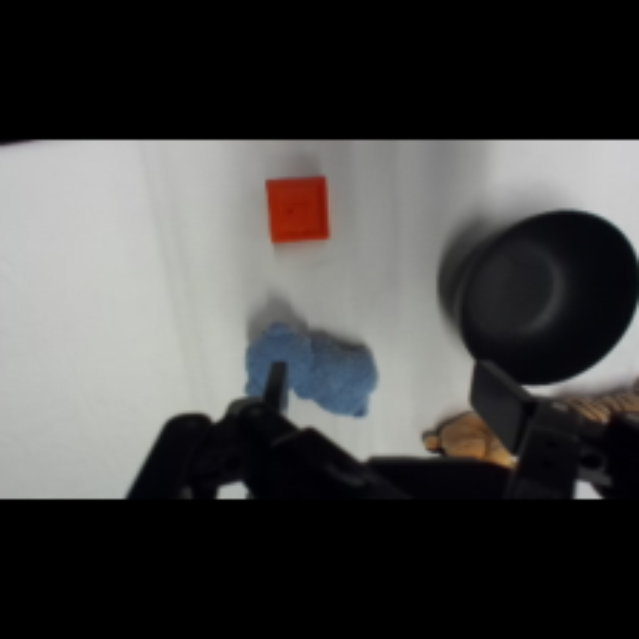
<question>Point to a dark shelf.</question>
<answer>not in view</answer>
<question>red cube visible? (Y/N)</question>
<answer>Y</answer>
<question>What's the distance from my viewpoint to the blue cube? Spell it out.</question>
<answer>blue cube not found</answer>
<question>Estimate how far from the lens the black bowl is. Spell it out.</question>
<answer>three hundred eighty-seven millimetres</answer>
